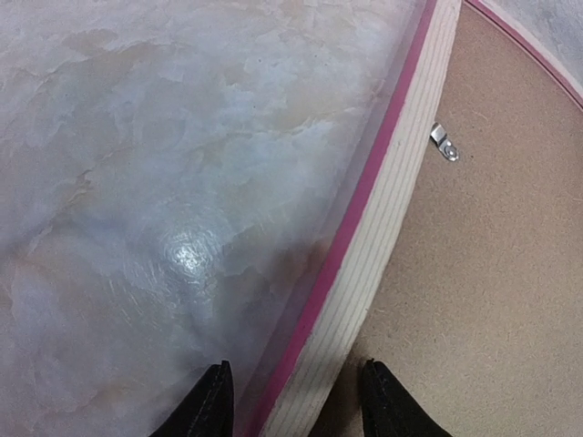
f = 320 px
How distant is the point at (67, 210) from the point at (107, 405), in centimeters? Number only.
7.2
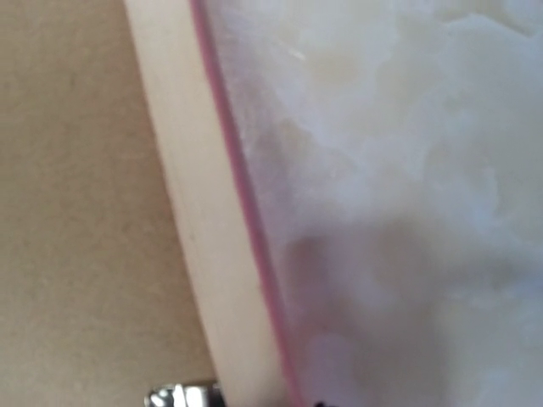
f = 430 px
How distant is the point at (45, 276) from the point at (94, 326), in centimeters? Number only.
1.9
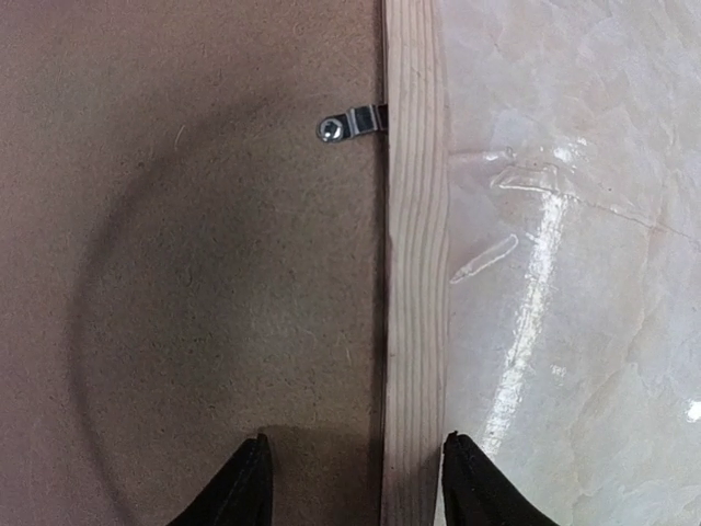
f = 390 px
How distant is the point at (520, 361) from the point at (228, 88), in centimeters? Number only.
12.0
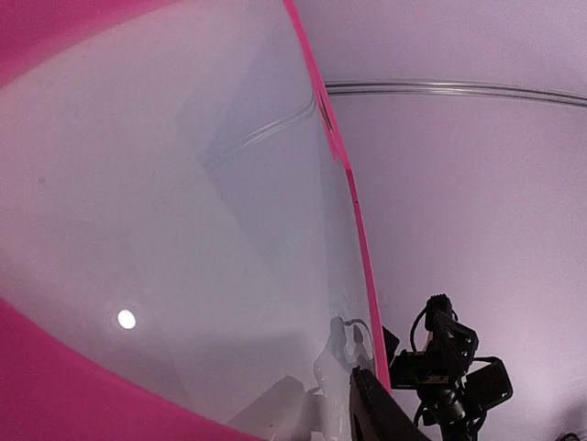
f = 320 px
How distant is the point at (428, 106) from the point at (528, 116), in centimeters? Number only.
31.0
